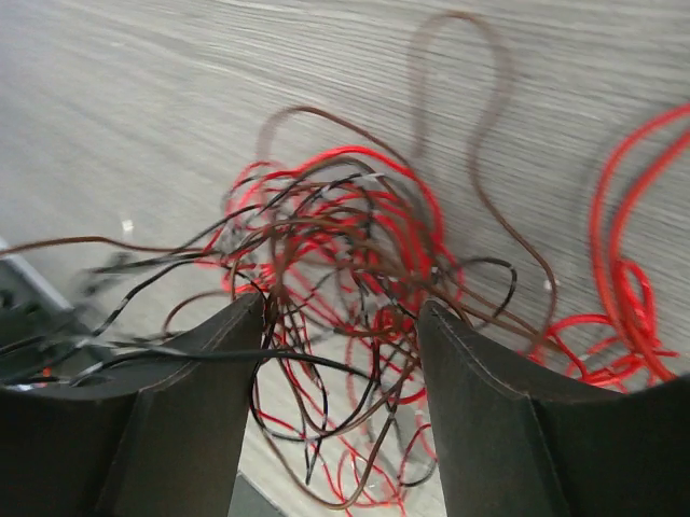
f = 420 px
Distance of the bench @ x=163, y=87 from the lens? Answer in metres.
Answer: 0.269m
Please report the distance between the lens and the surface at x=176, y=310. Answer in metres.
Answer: 0.281m
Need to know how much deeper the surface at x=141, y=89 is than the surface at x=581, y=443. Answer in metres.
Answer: 0.230m
